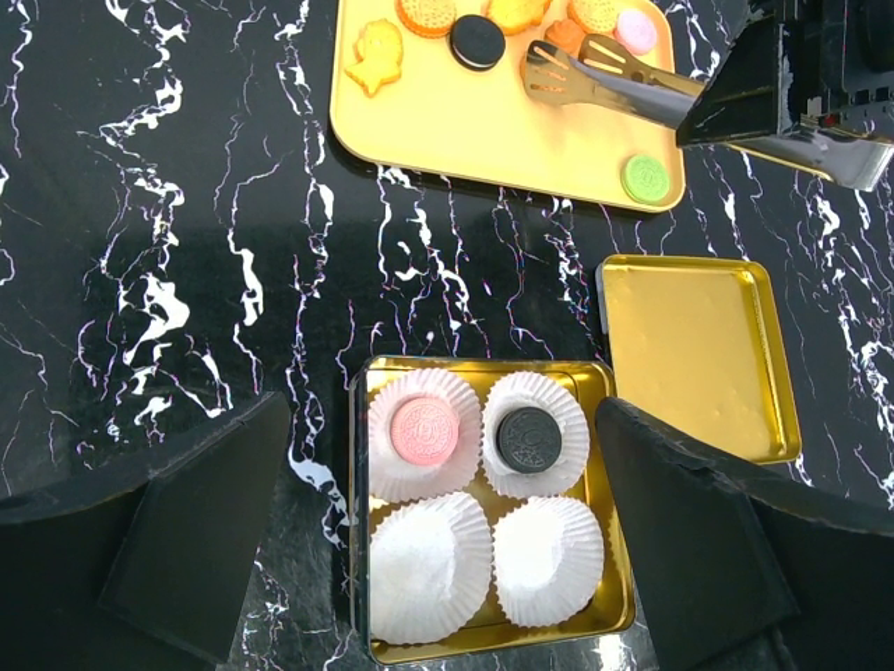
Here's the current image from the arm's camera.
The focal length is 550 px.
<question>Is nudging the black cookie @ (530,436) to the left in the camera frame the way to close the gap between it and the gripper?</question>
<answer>Yes.</answer>
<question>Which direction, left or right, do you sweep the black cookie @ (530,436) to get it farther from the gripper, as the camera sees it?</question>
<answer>Right.</answer>
